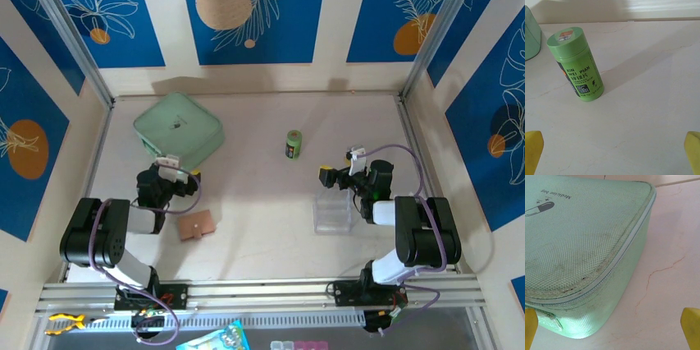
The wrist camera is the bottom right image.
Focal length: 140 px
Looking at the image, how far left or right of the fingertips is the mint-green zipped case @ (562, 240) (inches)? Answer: left 1.5 in
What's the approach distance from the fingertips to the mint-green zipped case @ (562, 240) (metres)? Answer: 0.045 m
